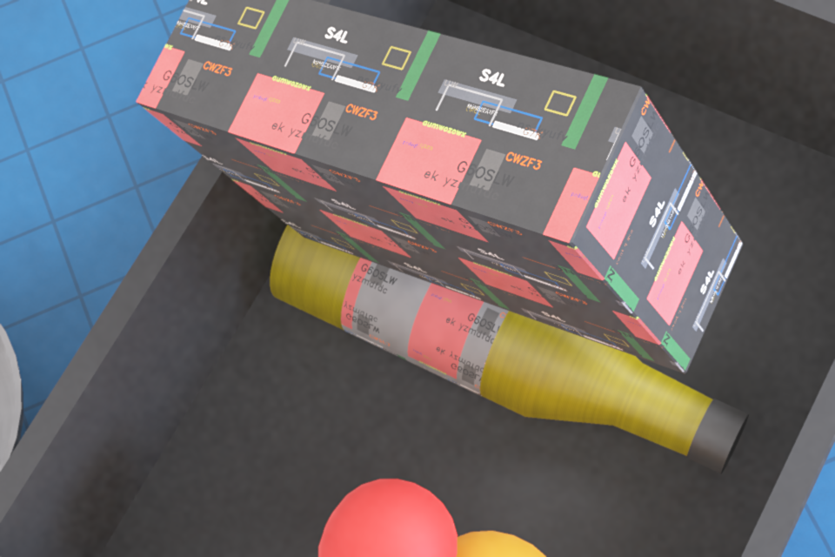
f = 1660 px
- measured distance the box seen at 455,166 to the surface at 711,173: 28.8 cm
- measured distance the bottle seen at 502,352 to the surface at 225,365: 15.3 cm
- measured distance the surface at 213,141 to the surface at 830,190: 33.4 cm
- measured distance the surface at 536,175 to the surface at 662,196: 6.1 cm
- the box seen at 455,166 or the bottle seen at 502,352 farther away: the bottle
